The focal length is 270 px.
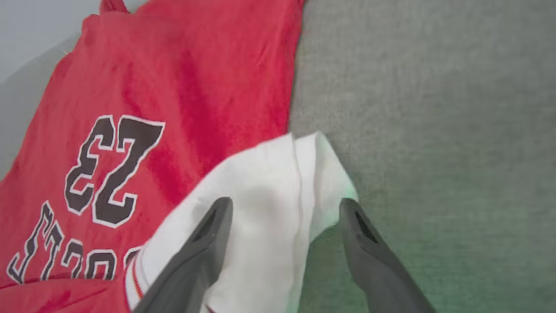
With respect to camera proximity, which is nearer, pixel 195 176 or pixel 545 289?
pixel 545 289

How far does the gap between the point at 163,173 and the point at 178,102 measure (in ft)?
0.176

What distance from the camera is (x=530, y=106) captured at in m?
0.136

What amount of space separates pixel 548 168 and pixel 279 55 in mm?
163

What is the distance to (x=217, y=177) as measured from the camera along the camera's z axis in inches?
5.70

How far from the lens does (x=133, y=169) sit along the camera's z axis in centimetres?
21.4

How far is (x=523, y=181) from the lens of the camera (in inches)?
5.00

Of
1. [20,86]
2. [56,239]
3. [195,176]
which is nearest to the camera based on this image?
[195,176]

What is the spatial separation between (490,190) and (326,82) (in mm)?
111

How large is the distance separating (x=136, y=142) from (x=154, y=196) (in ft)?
0.171

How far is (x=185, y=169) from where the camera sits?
190 mm

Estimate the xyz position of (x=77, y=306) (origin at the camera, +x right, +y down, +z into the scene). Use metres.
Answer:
(-0.143, 0.107, 0.192)

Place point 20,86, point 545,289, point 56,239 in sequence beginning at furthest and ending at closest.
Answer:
point 20,86, point 56,239, point 545,289

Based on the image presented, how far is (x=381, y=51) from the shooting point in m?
0.170

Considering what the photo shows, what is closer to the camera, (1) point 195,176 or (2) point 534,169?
(2) point 534,169

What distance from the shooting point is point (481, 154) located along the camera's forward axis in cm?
13.8

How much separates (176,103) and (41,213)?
0.184 meters

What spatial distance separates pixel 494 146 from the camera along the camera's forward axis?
0.448 feet

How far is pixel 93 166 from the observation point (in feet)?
0.779

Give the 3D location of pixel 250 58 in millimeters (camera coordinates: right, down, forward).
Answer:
(-21, -73, 205)

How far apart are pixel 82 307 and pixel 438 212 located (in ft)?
0.784

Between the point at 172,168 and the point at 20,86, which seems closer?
the point at 172,168

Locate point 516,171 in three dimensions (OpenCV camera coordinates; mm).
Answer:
(117, 8, 129)
